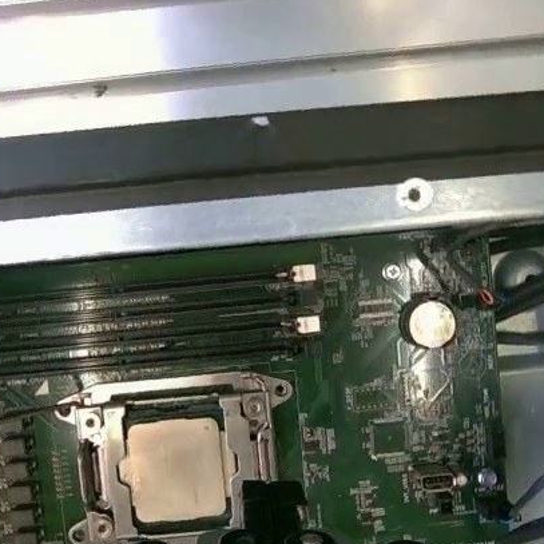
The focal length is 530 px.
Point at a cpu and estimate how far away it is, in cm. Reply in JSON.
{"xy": [174, 472], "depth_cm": 22.7}
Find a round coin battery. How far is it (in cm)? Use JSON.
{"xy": [432, 324], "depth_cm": 22.8}
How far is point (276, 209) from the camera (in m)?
0.080
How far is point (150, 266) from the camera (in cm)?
23.0
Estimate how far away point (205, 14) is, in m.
0.245
